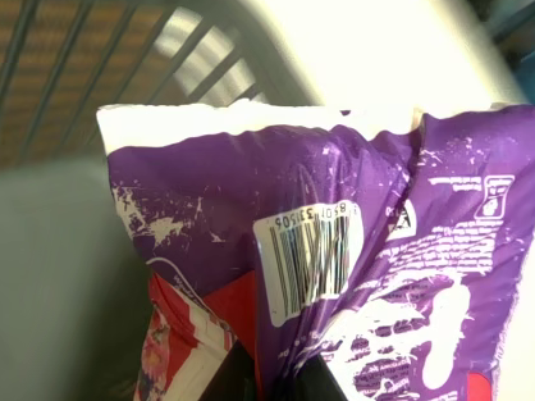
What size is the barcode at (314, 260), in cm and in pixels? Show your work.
Actual size ≈ 2.0 cm
Endpoints: (304, 208), (321, 297)
Size in pixels = √((321 − 304)² + (297 − 208)²) = 91 px
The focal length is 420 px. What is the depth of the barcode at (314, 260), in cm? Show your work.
Depth = focal length × actual size ÷ size in pixels = 420 × 2.0 ÷ 91 = 9.2 cm
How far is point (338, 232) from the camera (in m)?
0.095
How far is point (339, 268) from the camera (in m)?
0.095
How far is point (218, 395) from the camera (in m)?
0.067
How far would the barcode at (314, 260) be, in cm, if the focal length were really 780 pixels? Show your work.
Depth = focal length × actual size ÷ size in pixels = 780 × 2.0 ÷ 91 = 17.1 cm
